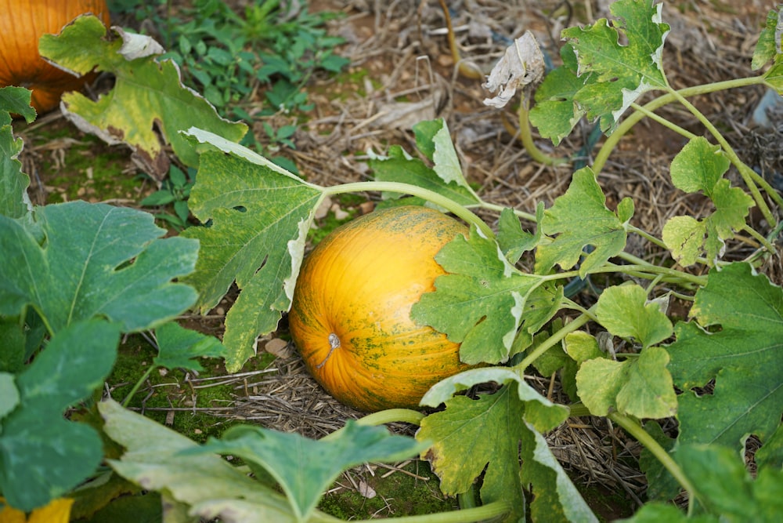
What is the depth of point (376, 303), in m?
1.346
